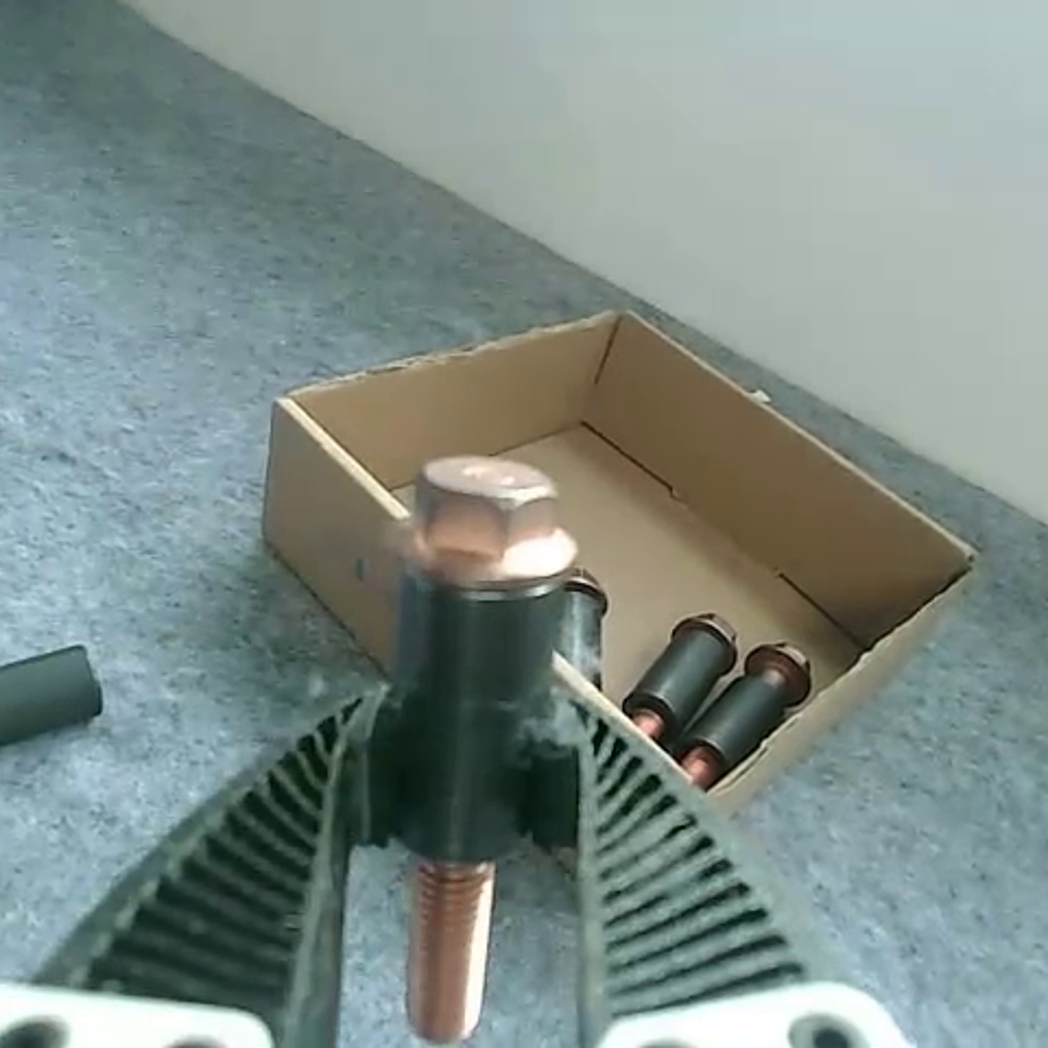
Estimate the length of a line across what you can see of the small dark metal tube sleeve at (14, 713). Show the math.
Real span ≈ 1.7 cm
Edges: (2, 667), (22, 739)
Span in pixels = √((22 - 2)² + (739 - 667)²) = 75 px
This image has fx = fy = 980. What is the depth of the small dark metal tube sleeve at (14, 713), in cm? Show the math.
Depth = focal length · real span / span in pixels = 980 · 1.7 / 75 = 22.2 cm
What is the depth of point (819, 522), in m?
0.328
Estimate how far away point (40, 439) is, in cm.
30.8
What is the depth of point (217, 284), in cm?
40.8
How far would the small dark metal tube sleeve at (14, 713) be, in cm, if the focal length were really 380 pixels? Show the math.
Depth = focal length · real span / span in pixels = 380 · 1.7 / 75 = 8.6 cm
